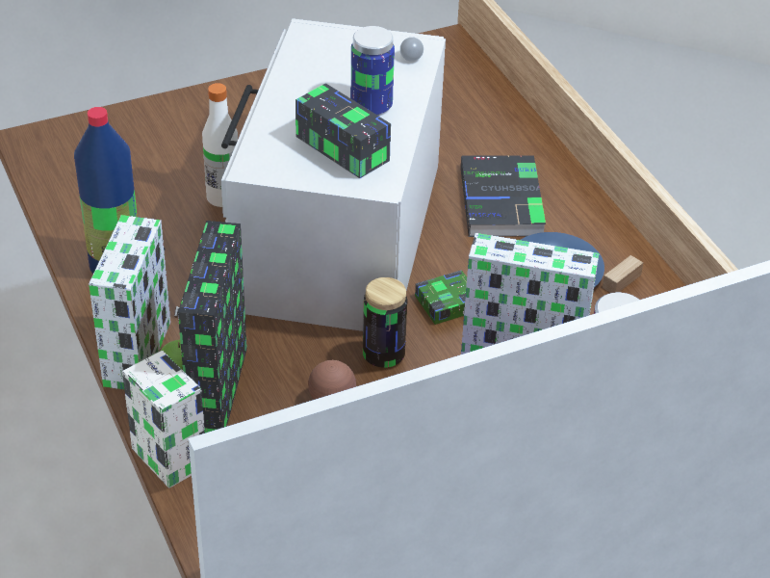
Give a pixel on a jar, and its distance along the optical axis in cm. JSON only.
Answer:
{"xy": [384, 322], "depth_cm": 240.0}

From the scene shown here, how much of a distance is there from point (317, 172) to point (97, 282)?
372 millimetres

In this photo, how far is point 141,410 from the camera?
2.23 m

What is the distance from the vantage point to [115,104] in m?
2.97

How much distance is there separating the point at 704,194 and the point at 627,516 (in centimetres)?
216.8

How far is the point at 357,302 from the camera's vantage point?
2.49 metres

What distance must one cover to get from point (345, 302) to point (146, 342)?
1.051ft

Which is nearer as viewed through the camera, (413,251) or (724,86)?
(413,251)

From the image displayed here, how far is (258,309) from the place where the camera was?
2.54 meters

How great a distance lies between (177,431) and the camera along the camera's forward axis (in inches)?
87.43

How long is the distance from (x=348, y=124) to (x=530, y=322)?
1.320ft

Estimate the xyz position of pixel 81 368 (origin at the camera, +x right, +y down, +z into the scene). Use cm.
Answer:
(-72.6, 19.0, 376.0)

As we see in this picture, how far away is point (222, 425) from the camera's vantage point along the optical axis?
7.655 feet

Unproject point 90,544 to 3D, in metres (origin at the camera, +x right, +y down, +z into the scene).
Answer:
(-0.630, 0.548, 3.373)

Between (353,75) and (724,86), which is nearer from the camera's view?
(353,75)

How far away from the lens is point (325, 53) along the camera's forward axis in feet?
8.63

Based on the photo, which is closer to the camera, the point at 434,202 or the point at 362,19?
the point at 434,202

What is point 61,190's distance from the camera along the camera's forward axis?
2779 mm
